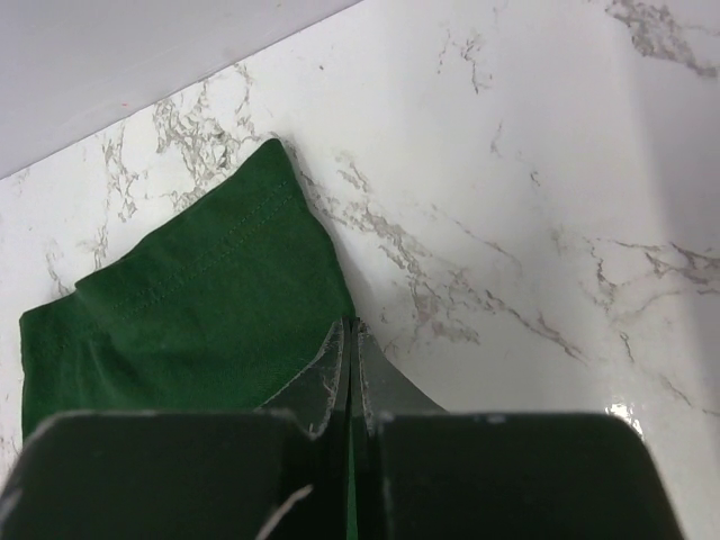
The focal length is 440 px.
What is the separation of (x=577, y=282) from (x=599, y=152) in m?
0.04

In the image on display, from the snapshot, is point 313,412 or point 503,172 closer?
point 313,412

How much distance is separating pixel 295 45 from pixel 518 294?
124mm

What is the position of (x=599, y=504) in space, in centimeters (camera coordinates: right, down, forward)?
(1.6, 1.6, 3.0)

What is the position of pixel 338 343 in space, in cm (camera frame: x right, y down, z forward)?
(-0.5, 2.0, 12.0)

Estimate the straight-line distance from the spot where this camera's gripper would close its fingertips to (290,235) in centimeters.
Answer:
4.5

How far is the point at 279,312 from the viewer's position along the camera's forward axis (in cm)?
16.7

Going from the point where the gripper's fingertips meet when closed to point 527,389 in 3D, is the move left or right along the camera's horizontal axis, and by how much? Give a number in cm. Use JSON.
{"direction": "right", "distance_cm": 5.3}

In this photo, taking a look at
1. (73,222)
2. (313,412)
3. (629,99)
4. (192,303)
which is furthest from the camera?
(73,222)

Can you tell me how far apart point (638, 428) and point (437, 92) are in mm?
117

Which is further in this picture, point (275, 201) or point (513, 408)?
point (275, 201)

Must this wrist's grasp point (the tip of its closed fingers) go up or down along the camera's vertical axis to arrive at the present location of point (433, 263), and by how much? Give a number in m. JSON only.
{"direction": "up", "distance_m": 0.023}

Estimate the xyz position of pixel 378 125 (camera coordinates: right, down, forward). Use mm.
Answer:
(7, -51, 154)

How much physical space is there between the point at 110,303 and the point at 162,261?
0.117 ft

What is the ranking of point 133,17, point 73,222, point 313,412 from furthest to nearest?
1. point 73,222
2. point 133,17
3. point 313,412

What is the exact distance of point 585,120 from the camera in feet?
0.42

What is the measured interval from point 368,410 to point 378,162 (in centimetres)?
9.9

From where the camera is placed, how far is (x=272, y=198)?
0.559 ft

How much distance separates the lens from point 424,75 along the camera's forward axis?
0.15 m

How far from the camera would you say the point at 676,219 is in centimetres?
11.7

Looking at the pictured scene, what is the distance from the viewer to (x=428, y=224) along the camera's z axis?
0.478ft

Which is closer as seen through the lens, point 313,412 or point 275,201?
point 313,412

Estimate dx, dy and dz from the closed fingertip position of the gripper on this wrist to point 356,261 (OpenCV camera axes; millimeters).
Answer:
(1, -24, 7)

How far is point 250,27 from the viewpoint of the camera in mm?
162

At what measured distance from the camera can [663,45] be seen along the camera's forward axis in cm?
11.9

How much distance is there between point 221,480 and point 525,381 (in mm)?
119

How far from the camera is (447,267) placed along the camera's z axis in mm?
143
